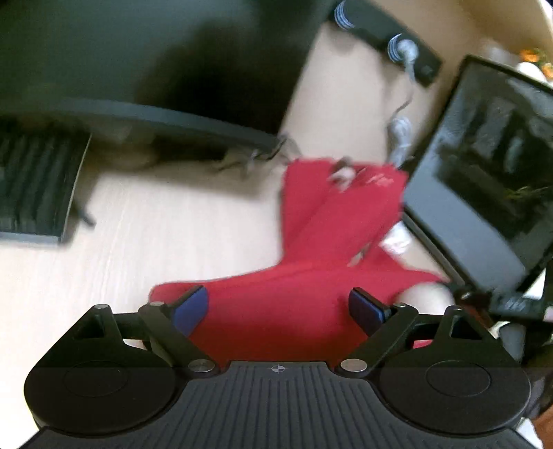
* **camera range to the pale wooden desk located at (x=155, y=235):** 0.22 m.
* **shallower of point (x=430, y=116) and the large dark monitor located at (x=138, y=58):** The large dark monitor located at (x=138, y=58).
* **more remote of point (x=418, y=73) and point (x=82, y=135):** Point (x=418, y=73).
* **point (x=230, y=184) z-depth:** 0.35 m.
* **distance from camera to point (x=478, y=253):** 0.37 m.
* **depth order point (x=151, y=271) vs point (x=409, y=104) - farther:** Point (x=409, y=104).
